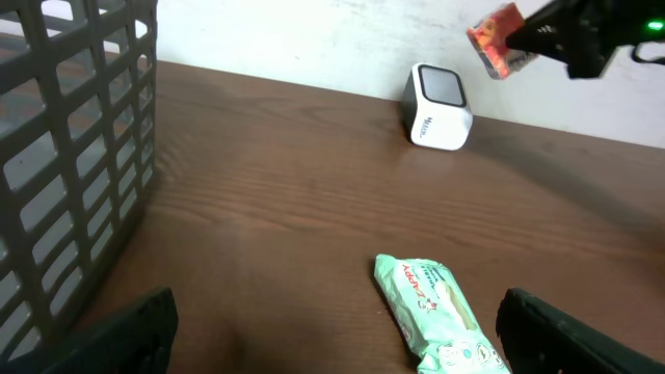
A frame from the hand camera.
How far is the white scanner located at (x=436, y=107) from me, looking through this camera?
~0.469 m
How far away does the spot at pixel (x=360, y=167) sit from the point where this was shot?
~0.424 m
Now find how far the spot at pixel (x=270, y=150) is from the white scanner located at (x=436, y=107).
~0.237 m
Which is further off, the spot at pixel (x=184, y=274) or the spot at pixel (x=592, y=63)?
the spot at pixel (x=592, y=63)
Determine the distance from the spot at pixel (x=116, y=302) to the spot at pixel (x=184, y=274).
~0.046 m
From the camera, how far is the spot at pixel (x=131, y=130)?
~0.216 m
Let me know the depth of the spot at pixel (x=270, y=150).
~0.409 m
